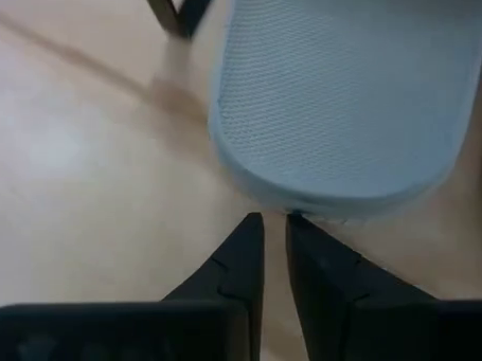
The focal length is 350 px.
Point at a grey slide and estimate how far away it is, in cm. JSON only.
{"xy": [346, 82], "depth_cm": 10.7}
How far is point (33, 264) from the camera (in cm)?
13.0
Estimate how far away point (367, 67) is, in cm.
10.8
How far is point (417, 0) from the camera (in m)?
0.11
